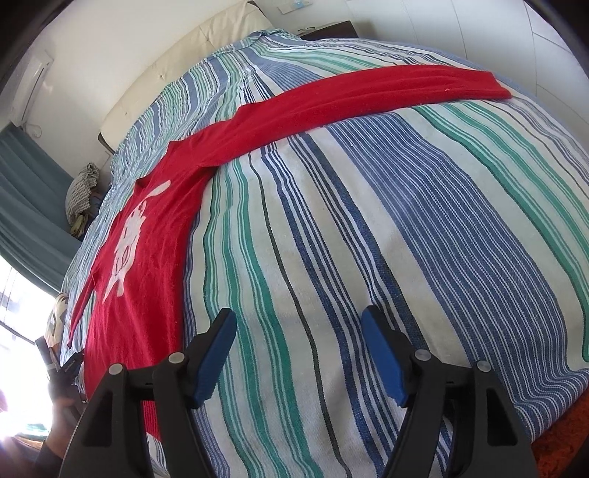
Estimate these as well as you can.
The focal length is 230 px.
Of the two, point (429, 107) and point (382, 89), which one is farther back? point (382, 89)
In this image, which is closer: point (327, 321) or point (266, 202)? point (327, 321)
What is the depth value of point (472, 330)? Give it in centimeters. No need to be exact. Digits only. 7
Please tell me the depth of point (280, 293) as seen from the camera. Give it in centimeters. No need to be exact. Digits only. 12
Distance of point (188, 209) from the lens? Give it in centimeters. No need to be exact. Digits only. 22
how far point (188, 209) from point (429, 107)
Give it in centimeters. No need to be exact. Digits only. 25
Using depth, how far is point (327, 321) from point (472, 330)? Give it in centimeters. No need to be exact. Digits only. 7
